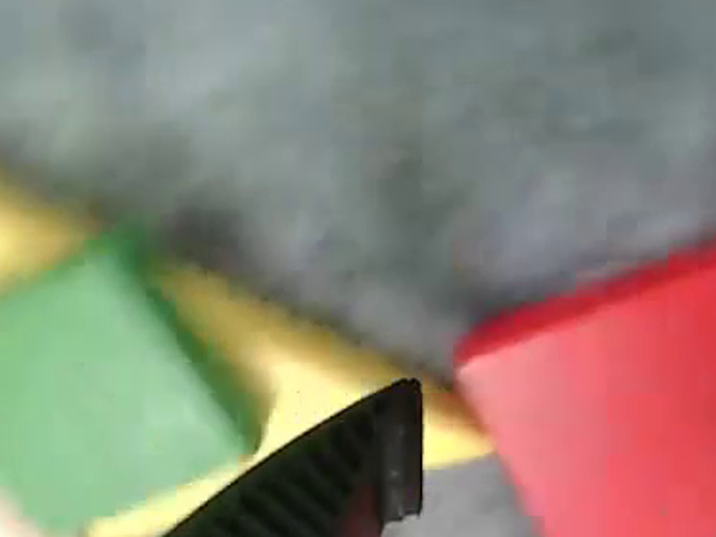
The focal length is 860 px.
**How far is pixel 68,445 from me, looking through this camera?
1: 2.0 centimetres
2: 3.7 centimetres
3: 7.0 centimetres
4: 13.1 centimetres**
4

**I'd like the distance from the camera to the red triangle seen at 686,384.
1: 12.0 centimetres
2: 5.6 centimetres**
1

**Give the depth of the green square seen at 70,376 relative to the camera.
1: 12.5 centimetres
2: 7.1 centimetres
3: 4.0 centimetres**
1

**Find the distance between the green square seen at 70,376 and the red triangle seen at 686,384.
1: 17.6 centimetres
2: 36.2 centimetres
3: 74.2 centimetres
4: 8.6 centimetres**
4

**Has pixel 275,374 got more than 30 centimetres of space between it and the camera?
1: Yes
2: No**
2

